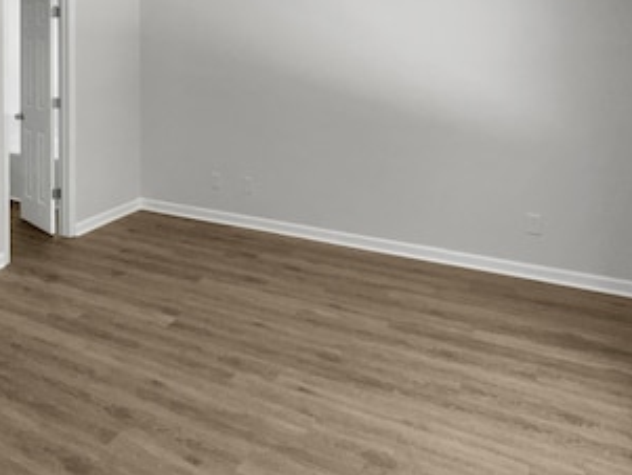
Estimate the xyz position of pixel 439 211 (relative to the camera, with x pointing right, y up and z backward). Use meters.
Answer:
(0.83, 0.22, -4.49)

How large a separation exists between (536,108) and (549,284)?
1.15m

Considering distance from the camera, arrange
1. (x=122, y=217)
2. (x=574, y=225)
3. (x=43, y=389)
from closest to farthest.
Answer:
(x=43, y=389)
(x=574, y=225)
(x=122, y=217)

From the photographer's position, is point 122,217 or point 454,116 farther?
point 122,217

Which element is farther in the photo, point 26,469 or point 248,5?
point 248,5

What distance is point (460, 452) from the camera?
8.22 ft

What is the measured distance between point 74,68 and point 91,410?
9.35ft

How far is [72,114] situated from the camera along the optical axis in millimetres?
4289

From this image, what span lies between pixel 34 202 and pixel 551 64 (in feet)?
13.1

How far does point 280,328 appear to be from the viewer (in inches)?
133

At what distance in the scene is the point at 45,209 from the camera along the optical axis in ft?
14.9

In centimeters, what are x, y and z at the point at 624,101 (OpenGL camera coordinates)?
(181, 86, -394)

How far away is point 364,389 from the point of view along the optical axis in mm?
2878

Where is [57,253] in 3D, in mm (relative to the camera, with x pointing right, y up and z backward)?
(-1942, -125, -4188)

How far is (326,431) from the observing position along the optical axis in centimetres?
254

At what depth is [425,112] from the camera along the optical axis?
171 inches

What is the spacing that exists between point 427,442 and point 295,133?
2.76m

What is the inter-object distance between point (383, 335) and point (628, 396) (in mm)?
1066

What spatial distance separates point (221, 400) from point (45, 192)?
2780 mm

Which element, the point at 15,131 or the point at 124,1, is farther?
the point at 15,131

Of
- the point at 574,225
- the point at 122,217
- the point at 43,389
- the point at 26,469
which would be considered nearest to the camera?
the point at 26,469

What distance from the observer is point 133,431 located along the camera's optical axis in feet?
7.77

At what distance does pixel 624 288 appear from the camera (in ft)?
13.8
